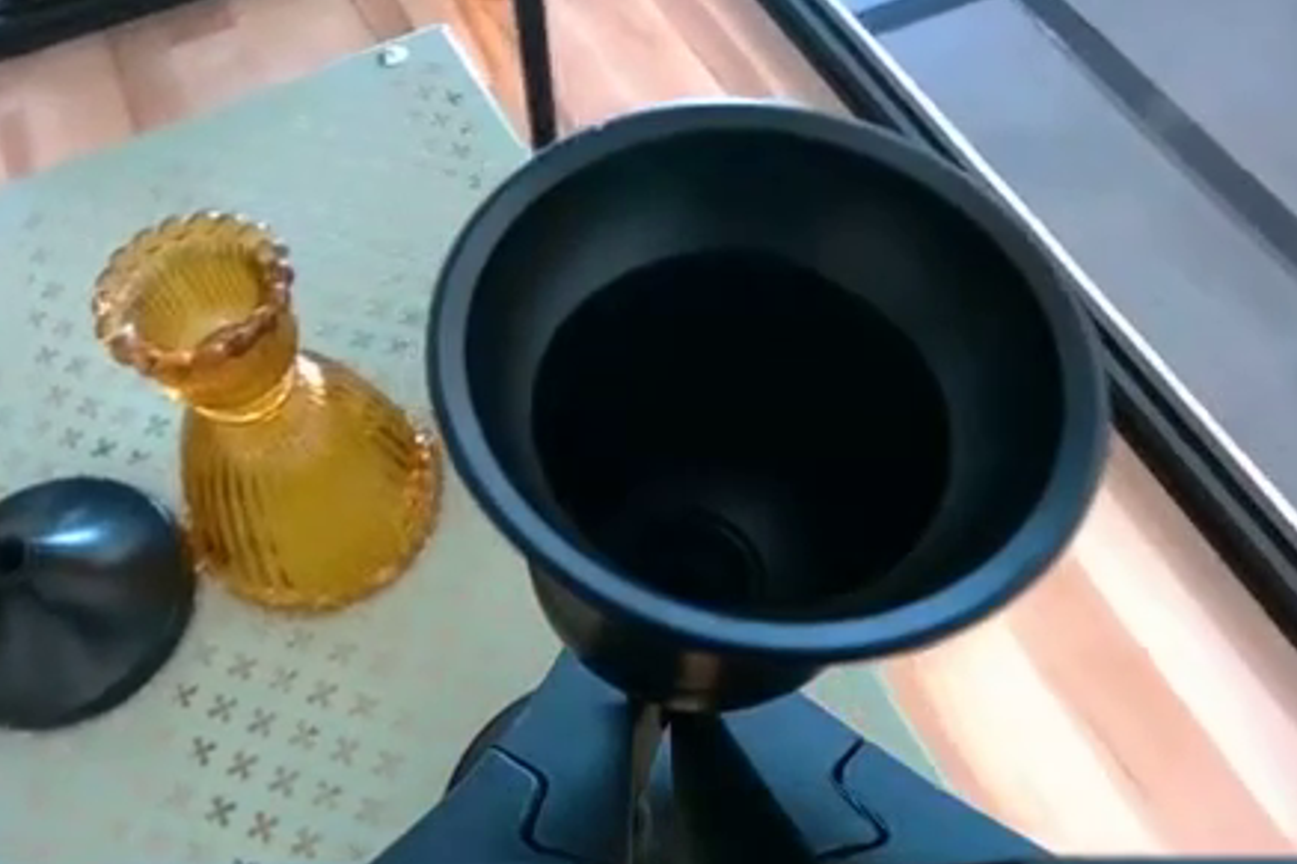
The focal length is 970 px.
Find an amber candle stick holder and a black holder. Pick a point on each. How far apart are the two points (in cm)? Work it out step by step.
Amber candle stick holder: pixel (313, 458), depth ≈ 22.7 cm
Black holder: pixel (60, 592), depth ≈ 23.1 cm
Gap across the image ≈ 7.0 cm
Depth gap = 23.1 − 22.7 = 0.4 cm
Straight-line distance = √(gap across the image² + depth gap²) = √(7.0² + 0.4²) = 7.0 cm
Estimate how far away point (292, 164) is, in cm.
32.2
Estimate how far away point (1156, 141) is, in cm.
162.3
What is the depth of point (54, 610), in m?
0.230
